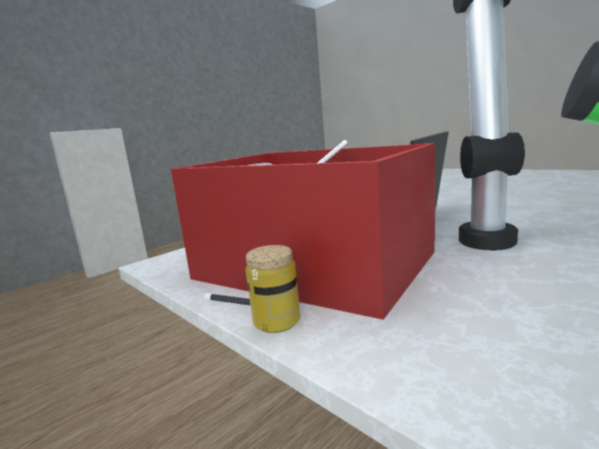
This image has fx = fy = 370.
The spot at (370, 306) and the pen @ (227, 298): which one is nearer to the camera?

The spot at (370, 306)

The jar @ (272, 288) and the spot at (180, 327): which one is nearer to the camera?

The jar @ (272, 288)

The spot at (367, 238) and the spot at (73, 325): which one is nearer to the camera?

The spot at (367, 238)

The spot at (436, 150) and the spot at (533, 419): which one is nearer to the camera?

The spot at (533, 419)

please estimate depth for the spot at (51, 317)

228.5cm

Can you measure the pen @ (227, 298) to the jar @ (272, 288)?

15.4cm

